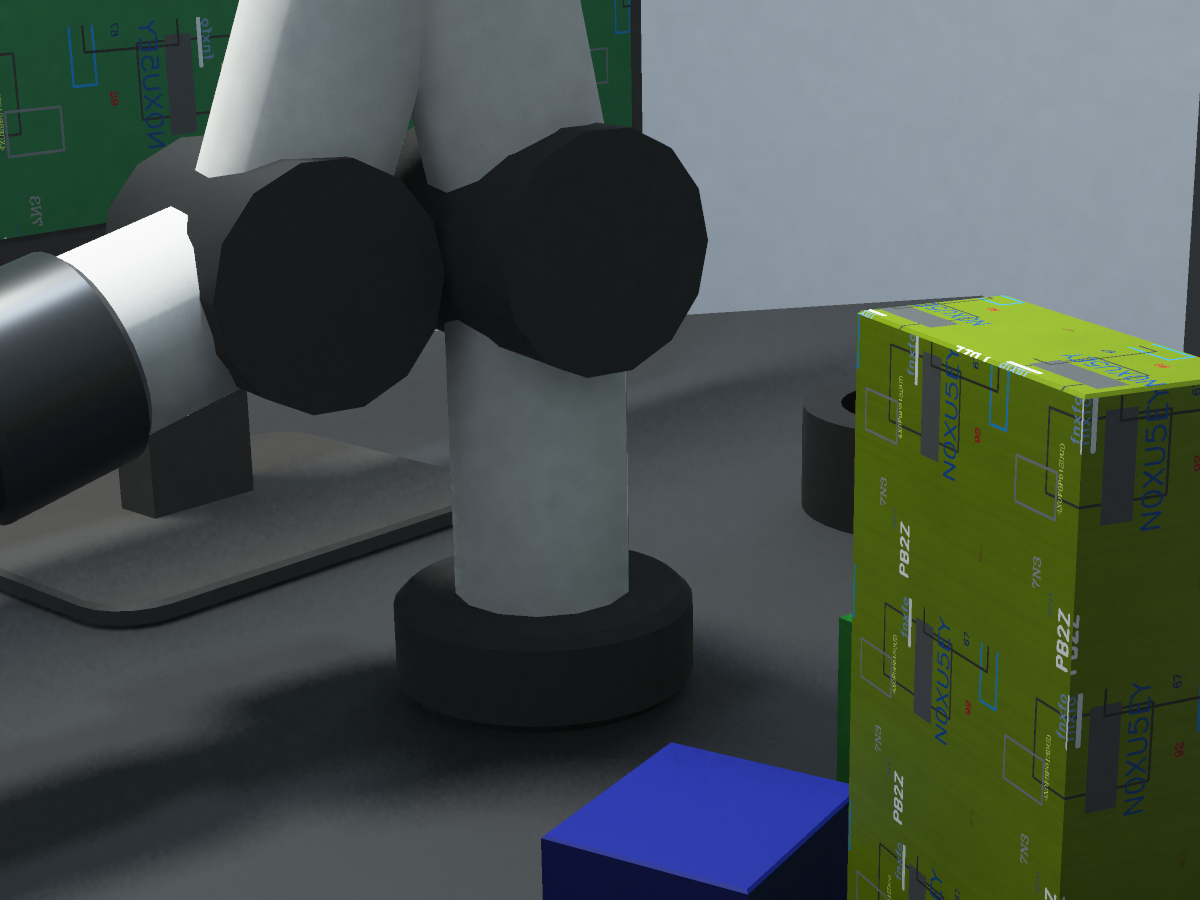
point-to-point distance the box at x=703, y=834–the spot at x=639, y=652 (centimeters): 15.4
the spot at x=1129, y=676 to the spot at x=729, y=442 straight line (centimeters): 60.5
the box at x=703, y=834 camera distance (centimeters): 52.1
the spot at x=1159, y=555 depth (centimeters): 40.7
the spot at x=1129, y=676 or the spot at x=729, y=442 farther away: spot at x=729, y=442
